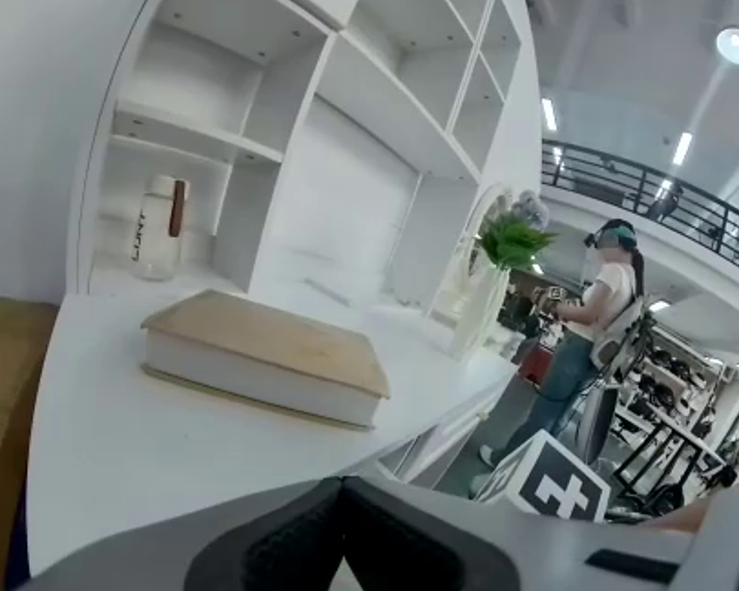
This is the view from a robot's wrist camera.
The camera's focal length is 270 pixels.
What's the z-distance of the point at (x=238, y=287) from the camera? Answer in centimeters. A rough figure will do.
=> 48 cm
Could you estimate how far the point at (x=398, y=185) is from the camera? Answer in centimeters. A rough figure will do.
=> 102 cm
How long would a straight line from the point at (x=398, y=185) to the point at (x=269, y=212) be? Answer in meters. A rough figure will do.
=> 0.69 m
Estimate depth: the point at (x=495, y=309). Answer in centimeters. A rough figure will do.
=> 57 cm
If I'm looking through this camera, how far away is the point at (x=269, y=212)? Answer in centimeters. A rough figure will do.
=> 44 cm
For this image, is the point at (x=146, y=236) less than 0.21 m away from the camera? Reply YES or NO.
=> NO
